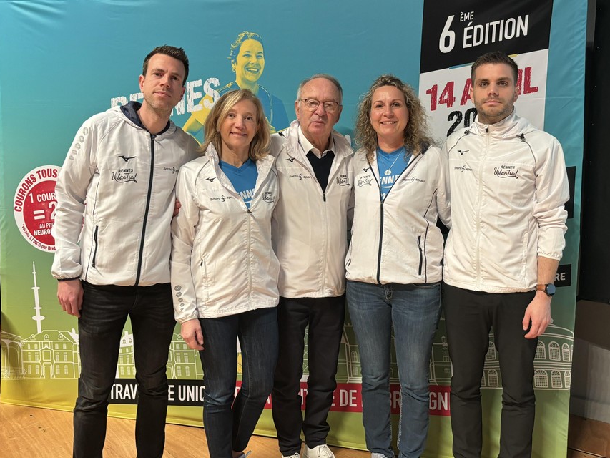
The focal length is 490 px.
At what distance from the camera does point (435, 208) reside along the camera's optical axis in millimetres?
2090

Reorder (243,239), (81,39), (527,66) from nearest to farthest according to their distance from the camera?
1. (243,239)
2. (527,66)
3. (81,39)

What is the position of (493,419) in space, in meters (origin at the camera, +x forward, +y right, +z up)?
(2.45, 0.94, -0.95)

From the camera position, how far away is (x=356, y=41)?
98.4 inches

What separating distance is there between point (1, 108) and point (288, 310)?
2.12 metres

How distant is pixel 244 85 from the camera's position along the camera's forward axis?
2.64 metres

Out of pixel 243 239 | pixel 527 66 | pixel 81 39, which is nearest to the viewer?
pixel 243 239

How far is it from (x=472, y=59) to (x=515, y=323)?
1.29 m

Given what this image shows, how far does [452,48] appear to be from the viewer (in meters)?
2.41

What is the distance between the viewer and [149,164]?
6.17 ft

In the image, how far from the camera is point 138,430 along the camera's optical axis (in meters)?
2.06

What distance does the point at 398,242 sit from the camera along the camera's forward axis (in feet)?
6.59

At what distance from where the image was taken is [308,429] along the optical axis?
2305mm

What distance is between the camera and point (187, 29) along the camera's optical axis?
2.67 meters

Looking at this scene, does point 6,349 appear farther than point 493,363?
Yes

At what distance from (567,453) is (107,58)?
323 cm

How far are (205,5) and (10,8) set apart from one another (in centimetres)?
117

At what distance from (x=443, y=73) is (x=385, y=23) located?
384mm

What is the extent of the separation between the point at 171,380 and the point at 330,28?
2121 mm

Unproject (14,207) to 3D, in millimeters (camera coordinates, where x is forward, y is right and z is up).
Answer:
(2882, -1708, 128)

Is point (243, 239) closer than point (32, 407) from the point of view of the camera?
Yes

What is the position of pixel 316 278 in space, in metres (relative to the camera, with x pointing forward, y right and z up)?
(2.09, 0.05, -0.21)
